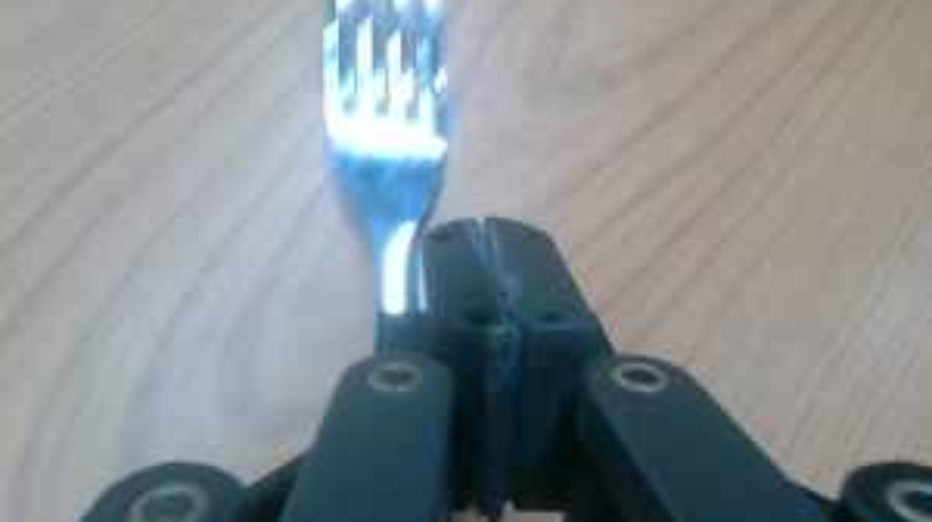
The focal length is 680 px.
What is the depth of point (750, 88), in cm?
15.4
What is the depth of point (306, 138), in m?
0.137
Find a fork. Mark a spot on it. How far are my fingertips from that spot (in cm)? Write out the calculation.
Where the fingertips would meet: at (465, 312), depth ≈ 10.8 cm
Fork: at (386, 122), depth ≈ 13.5 cm
Forward = object depth − fingertip depth = 13.5 − 10.8 = 2.7 cm
Right of the fingertips ≈ -1.4 cm
Down from the fingertips ≈ -3.9 cm
Total distance = √(forward² + right² + down²) = √(2.7² + (-1.4)² + (-3.9)²) = 4.9 cm
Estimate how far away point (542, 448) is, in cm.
8.9
